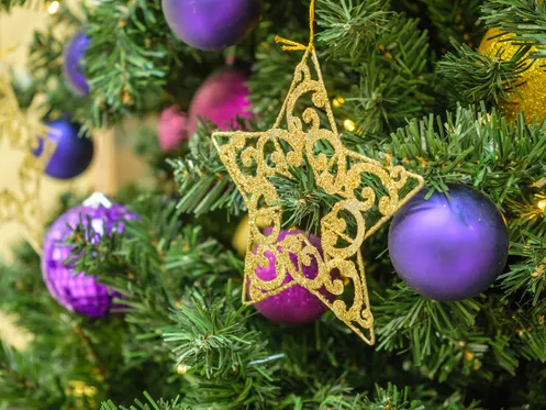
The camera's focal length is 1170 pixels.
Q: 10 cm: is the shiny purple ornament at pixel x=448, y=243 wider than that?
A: No.
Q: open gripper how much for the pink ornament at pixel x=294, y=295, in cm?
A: 5.6 cm.
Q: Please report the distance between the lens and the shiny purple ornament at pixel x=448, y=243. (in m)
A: 0.597 m.
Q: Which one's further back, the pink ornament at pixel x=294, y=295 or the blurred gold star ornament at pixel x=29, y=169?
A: The blurred gold star ornament.
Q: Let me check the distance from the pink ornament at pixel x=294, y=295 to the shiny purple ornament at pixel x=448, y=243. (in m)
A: 0.127 m.
